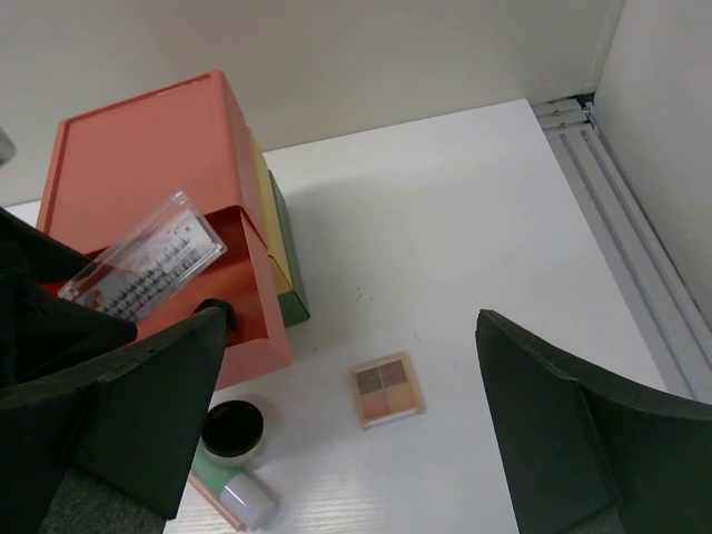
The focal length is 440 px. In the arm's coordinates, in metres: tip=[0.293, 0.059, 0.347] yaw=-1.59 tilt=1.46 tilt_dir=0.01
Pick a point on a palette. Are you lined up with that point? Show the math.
Palette: pixel (384, 383)
Spot straight below the gripper: (431, 471)
Error right in the picture ~ -0.043 m
Error up in the picture ~ 0.086 m
Picture right, in the arm's axes = (cos(yaw), sin(yaw)) = (cos(-1.59), sin(-1.59)) = (-0.019, -1.000)
Picture up, in the arm's axes = (-sin(yaw), cos(yaw)) = (1.000, -0.019)
Move = error right * picture right + error up * picture up = -0.043 * (-0.019, -1.000) + 0.086 * (1.000, -0.019) = (0.087, 0.041) m
Goal = tip + move = (0.293, 0.059) + (0.087, 0.041) = (0.380, 0.100) m
Length of the move = sqrt(0.087**2 + 0.041**2) = 0.096 m
Lined up (within 0.02 m)? 0.096 >= 0.02, so no
